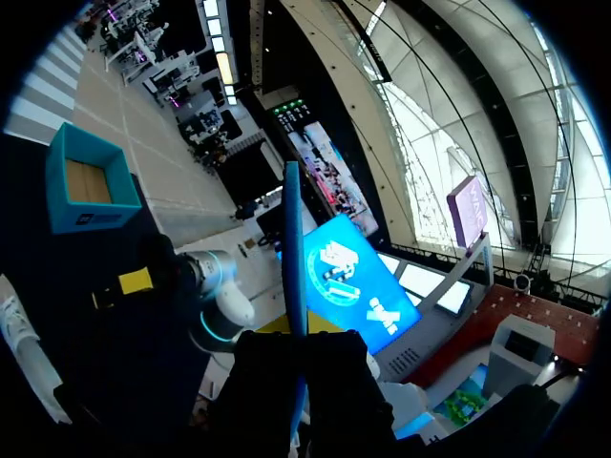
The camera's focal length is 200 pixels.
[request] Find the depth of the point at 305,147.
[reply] 23.5 ft
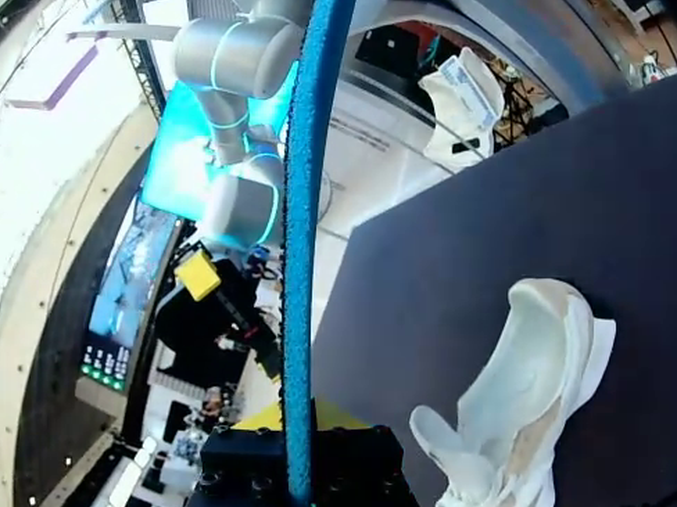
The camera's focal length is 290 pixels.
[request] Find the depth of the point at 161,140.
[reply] 4.2 ft
